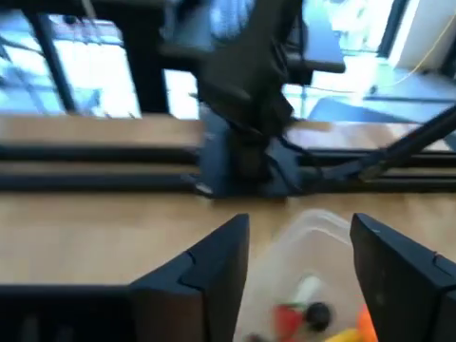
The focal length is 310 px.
1. Tell me how to nudge the arm so it's aiming right at the tub near x=314, y=233. I need it in inches.
Right by 1.0 inches, down by 3.5 inches
2. How far does the hand have to reach forward to get level with the produce near x=286, y=320, in inches?
4.0 inches
3. What would it take, sideways and vertically, for the arm to point at the produce near x=286, y=320, in inches?
Left by 0.0 inches, down by 5.7 inches
4. The tub near x=314, y=233 — how far ahead of the fingertips along the approach axis, in inches?
5.8 inches
